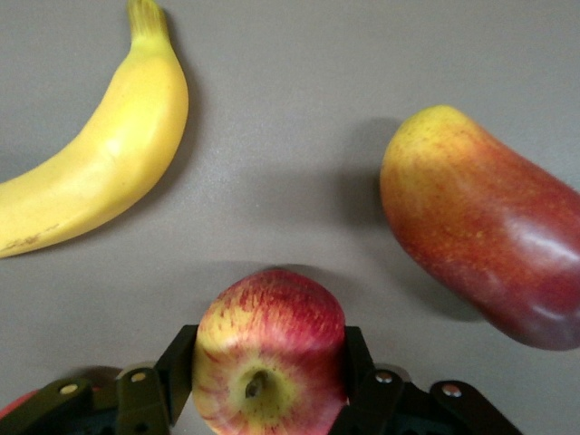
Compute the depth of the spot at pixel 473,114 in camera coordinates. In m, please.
Maybe 0.180 m.

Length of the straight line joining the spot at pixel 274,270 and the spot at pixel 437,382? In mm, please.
Straight line: 89 mm.

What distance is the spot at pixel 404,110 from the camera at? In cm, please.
Estimated at 18.1 cm.

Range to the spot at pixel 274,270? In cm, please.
Close to 17.5 cm.

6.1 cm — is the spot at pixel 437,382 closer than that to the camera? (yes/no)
No

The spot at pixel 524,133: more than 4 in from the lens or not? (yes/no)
Yes

